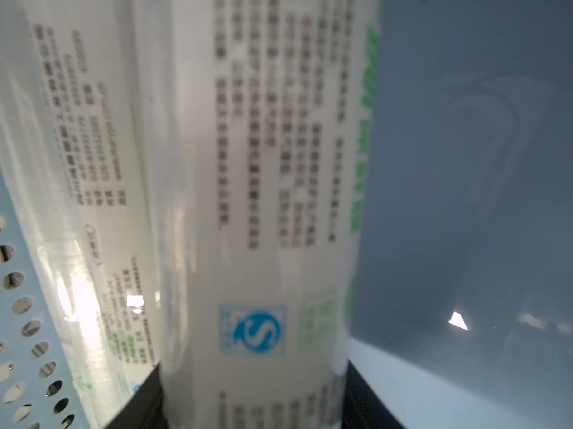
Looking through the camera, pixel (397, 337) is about 3.8 in away.
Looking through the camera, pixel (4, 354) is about 4.1 in away.
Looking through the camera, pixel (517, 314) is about 3.2 in away.
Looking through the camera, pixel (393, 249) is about 3.4 in away.
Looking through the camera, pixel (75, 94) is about 2.1 in away.
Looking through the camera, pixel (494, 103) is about 2.7 in away.
